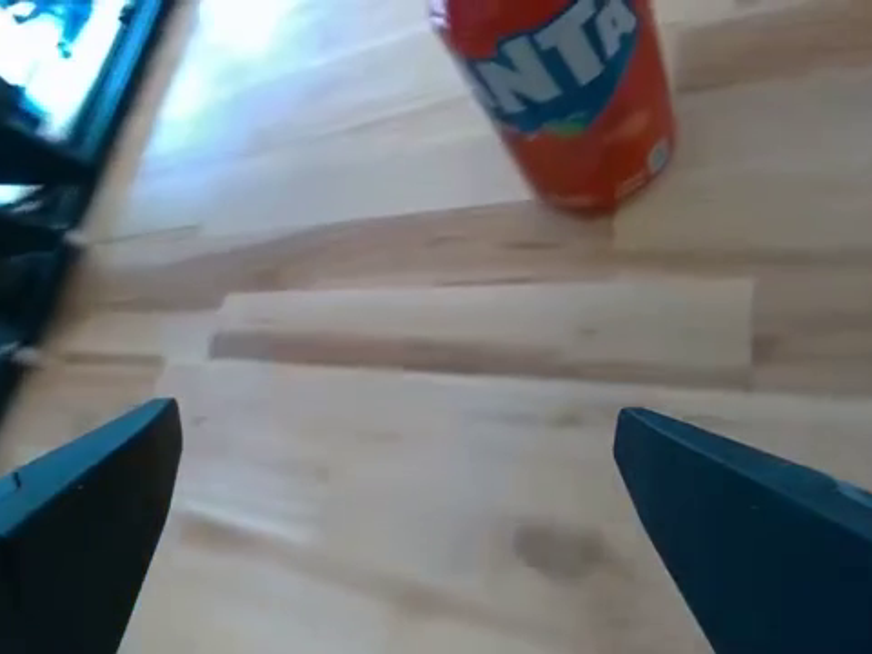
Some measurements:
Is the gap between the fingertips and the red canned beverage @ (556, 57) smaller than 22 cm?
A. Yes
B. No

A

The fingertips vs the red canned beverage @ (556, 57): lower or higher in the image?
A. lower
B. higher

A

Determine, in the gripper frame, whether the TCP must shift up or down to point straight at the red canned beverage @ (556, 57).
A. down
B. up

B

